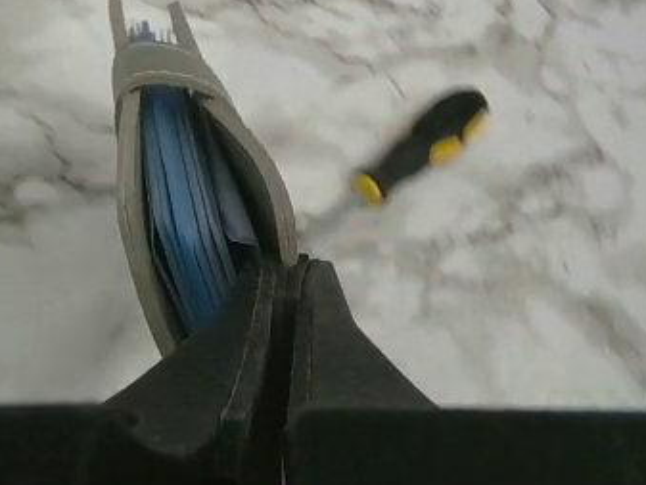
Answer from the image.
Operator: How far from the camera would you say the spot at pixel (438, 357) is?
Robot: 322mm.
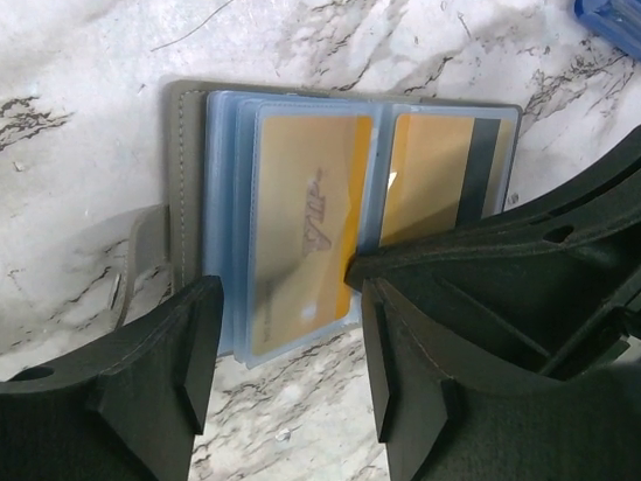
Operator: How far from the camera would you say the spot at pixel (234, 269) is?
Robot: 155mm.
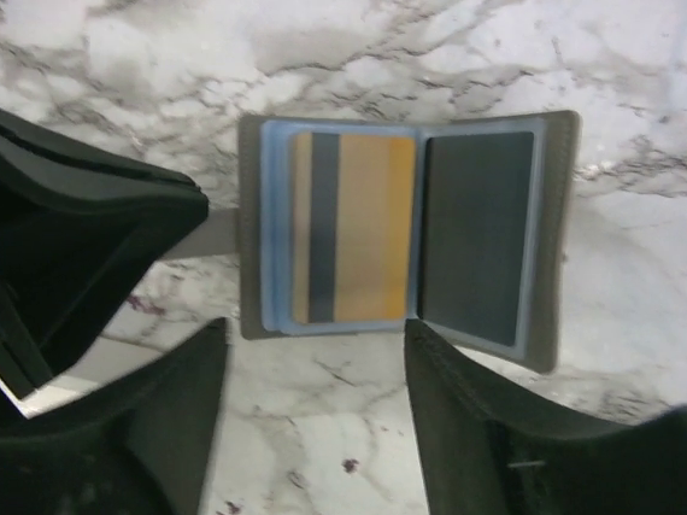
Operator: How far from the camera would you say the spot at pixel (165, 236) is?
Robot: 164mm.
